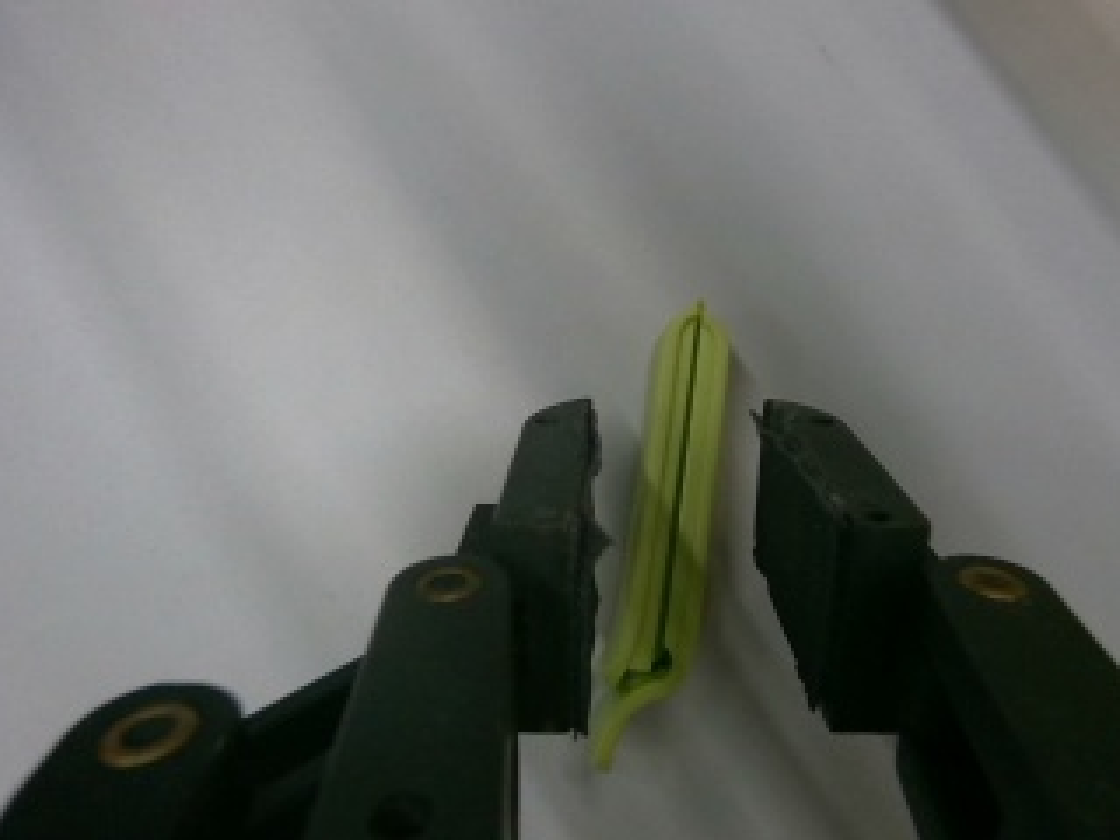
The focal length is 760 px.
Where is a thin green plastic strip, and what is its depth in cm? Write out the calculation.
Position in the image: (649, 656)
Edges: (641, 703), (707, 317)
Size in pixels = √((707 - 641)² + (703 - 317)²) = 392 px
Real size ≈ 5.6 cm
Distance = focal length · real size / size in pixels = 760 · 5.6 / 392 = 10.9 cm
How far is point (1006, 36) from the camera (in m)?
0.142
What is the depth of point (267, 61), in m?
0.130
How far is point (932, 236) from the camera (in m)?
0.133
